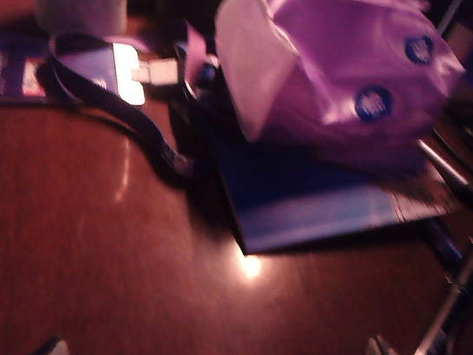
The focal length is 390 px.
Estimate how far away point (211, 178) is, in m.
0.239
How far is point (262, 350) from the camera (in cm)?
17.9
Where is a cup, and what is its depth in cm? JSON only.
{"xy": [92, 9], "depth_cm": 28.2}
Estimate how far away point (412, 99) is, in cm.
24.5
